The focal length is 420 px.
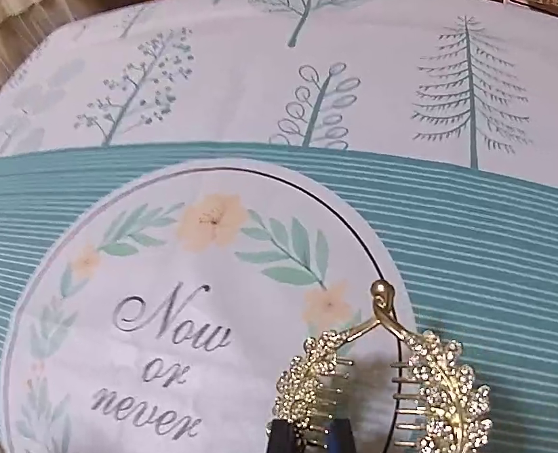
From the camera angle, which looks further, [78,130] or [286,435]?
[78,130]

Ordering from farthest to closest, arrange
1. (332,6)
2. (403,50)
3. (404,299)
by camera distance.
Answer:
(332,6) → (403,50) → (404,299)

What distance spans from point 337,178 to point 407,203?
0.033 m

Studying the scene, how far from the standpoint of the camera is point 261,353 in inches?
5.88

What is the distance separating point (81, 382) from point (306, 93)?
183 millimetres

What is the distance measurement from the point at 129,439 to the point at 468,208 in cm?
17.0

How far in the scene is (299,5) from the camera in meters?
0.280

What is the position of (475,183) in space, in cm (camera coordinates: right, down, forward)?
(8.6, -2.3, 17.0)

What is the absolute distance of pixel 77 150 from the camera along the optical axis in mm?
246

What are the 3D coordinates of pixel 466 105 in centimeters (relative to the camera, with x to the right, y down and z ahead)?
(9.5, -6.8, 19.6)

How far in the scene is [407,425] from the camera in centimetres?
11.7

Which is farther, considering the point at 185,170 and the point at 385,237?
the point at 185,170

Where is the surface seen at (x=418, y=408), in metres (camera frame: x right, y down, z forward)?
(0.046, 0.058, 0.121)

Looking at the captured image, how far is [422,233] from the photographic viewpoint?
6.39 inches

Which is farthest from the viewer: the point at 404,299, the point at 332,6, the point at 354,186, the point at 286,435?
the point at 332,6

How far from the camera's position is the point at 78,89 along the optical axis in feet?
0.957

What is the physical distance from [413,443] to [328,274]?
0.236 ft

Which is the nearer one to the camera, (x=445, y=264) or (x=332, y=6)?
(x=445, y=264)

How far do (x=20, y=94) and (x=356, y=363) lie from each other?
383mm

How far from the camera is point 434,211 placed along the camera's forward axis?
16.7cm

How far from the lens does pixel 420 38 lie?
0.234m

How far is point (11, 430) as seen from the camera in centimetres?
15.6

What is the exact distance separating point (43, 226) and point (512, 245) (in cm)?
24.3
